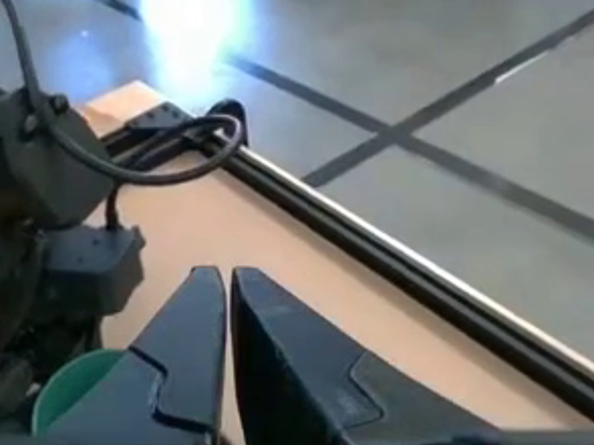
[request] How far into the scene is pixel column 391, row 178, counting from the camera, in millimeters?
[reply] Approximately 2088 mm
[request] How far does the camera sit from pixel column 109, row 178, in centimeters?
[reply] Approximately 34 cm
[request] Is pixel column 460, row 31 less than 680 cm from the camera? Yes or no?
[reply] Yes
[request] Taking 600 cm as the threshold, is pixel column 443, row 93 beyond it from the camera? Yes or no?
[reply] No
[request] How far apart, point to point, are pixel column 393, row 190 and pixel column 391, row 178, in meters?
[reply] Approximately 0.06 m
